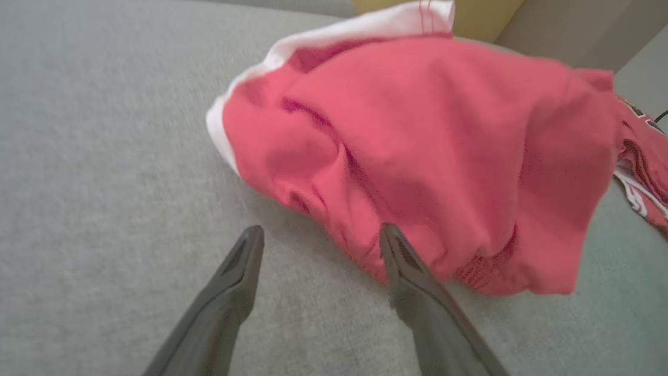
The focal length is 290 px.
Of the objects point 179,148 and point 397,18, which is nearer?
point 179,148

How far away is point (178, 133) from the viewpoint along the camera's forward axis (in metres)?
0.153

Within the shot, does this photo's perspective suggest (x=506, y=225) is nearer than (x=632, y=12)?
Yes

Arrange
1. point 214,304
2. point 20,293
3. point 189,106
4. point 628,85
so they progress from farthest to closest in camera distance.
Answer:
point 628,85
point 189,106
point 20,293
point 214,304

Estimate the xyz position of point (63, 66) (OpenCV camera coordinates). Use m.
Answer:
(-0.154, -0.070, 0.158)

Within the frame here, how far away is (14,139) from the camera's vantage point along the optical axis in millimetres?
121

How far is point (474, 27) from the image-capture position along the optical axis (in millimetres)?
630

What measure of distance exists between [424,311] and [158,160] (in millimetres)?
135

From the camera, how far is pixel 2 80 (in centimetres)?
13.9

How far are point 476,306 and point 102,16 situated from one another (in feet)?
1.019

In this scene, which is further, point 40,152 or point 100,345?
point 40,152

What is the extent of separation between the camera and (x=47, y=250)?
0.100m

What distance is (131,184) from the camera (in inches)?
4.99

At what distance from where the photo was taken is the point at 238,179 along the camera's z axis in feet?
0.482

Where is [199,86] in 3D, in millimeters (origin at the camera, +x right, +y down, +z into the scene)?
(-83, -63, 182)

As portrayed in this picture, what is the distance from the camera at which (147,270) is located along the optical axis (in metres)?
0.108

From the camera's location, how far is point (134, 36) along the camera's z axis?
0.197 metres

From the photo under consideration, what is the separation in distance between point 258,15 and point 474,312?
293 millimetres

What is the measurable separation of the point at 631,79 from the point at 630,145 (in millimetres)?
574

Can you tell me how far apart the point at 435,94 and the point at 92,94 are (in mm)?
173

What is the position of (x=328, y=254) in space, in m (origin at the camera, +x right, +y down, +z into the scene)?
(-0.002, 0.032, 0.140)

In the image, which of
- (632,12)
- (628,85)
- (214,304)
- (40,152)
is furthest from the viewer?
(628,85)

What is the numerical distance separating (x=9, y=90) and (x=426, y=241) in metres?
0.216
